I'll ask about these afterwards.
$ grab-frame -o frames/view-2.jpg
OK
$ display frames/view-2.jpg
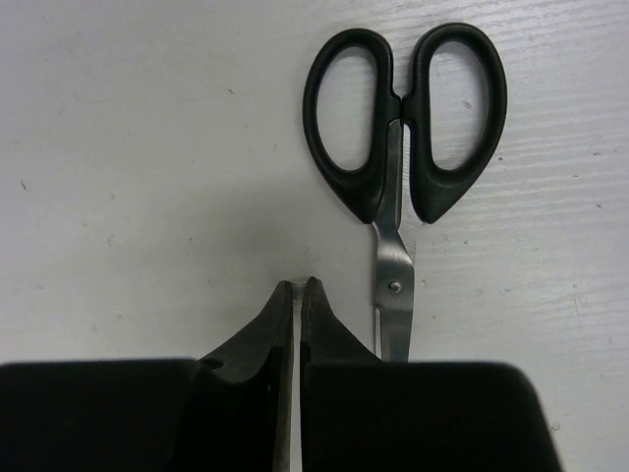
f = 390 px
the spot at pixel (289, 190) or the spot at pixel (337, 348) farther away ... The spot at pixel (289, 190)
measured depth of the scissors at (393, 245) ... 13.9 centimeters
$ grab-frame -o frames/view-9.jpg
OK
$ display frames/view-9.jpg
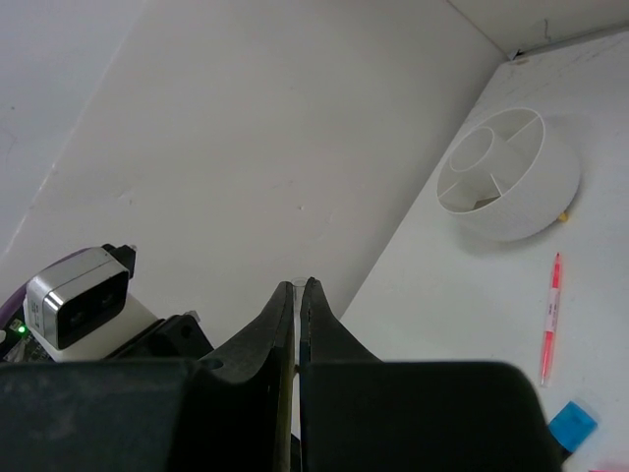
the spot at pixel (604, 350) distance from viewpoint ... 34.2 centimeters
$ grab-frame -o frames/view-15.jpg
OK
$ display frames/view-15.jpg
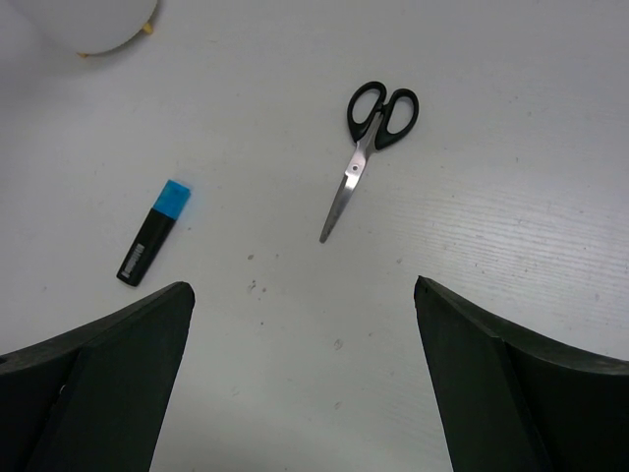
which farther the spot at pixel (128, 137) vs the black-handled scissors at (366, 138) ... The spot at pixel (128, 137)
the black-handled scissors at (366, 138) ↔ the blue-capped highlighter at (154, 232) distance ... 21.2 centimeters
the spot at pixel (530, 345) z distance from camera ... 8.2 centimeters
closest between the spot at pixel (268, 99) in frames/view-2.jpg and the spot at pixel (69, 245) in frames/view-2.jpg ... The spot at pixel (268, 99) in frames/view-2.jpg
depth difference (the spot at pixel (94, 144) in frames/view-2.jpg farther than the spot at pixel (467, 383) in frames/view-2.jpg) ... 11.5 centimeters
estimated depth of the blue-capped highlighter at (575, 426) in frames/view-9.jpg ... 32.2 centimeters
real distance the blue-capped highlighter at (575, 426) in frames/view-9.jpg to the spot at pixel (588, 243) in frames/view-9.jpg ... 18.6 centimeters
